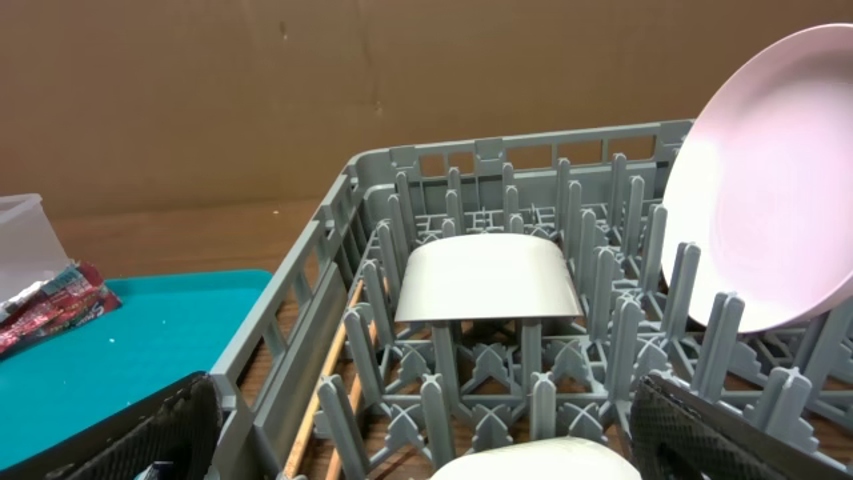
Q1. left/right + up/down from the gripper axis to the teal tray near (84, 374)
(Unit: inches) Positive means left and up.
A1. +11.8, -7.6

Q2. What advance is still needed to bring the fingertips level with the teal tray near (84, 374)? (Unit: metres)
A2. 0.220

